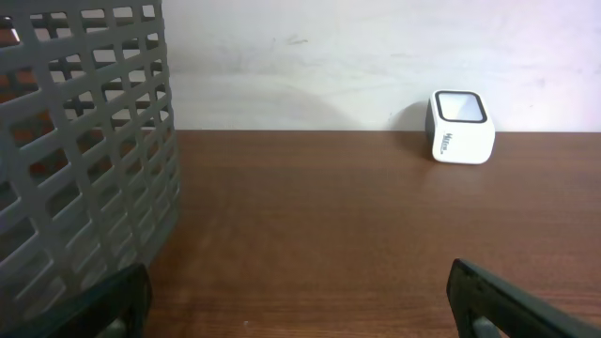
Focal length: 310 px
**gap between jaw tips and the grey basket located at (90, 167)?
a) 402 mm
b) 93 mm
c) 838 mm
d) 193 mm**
d) 193 mm

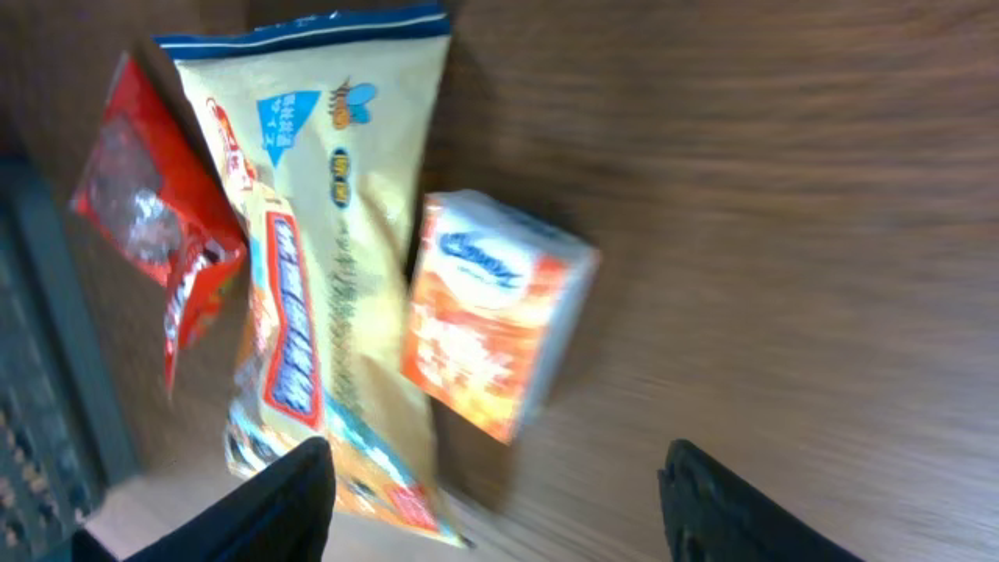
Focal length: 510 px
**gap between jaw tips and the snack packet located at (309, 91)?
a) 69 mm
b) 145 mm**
b) 145 mm

